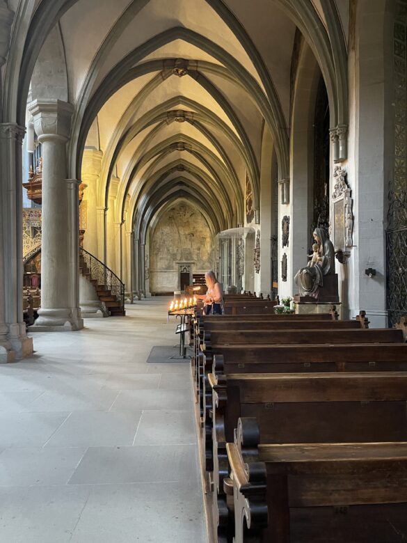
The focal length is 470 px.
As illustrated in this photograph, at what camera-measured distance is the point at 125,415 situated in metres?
4.66

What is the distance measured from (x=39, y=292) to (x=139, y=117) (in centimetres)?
855

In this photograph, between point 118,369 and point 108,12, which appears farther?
point 108,12

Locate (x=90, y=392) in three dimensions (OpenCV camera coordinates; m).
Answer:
(-1.34, 1.45, 5.62)

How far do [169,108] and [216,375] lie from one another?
66.0 ft

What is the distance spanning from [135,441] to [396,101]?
7197mm

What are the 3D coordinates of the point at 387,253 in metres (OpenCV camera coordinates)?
(3.06, -0.29, 7.84)

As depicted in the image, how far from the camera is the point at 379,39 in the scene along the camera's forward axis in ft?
26.4

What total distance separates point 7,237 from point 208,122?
49.4 feet

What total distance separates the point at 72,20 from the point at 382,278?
9.39 m

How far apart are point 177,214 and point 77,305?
31277 mm

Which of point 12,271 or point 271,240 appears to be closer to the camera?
point 12,271

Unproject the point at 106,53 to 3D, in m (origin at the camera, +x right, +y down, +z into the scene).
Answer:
(-2.49, -5.62, 12.14)

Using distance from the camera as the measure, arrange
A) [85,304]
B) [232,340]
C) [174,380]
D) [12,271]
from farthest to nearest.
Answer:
1. [85,304]
2. [12,271]
3. [174,380]
4. [232,340]

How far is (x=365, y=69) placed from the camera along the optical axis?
8.16 m

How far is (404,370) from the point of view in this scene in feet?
11.5

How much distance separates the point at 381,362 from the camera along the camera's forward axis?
350 cm

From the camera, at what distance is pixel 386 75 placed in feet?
26.4

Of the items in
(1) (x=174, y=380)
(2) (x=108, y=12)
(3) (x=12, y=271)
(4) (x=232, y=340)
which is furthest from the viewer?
(2) (x=108, y=12)

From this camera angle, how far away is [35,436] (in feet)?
13.4

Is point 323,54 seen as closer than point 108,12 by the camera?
Yes

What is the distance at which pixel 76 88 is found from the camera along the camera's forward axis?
12039 mm

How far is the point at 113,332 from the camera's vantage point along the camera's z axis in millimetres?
11781
